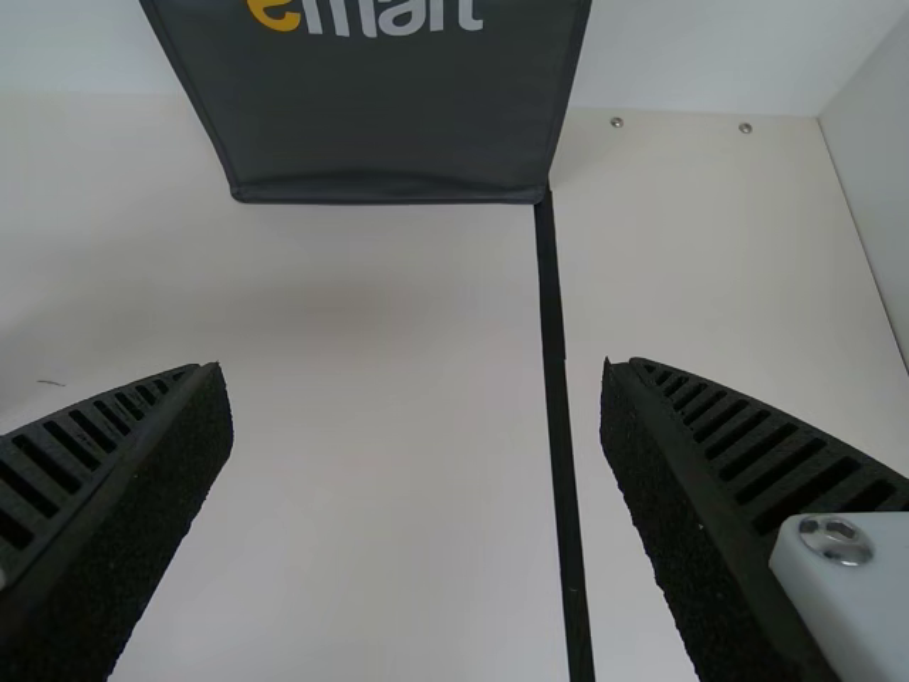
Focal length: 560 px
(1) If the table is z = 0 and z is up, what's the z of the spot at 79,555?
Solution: 357 millimeters
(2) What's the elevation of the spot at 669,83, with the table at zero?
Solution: 33 millimeters
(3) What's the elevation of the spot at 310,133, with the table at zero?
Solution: 89 millimeters
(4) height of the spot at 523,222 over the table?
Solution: 0 millimeters
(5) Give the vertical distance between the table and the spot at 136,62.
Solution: 37 millimeters
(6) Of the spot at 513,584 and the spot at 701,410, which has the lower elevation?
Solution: the spot at 513,584
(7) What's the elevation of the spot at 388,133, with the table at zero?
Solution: 91 millimeters
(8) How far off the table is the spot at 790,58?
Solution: 68 millimeters
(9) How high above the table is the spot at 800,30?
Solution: 97 millimeters
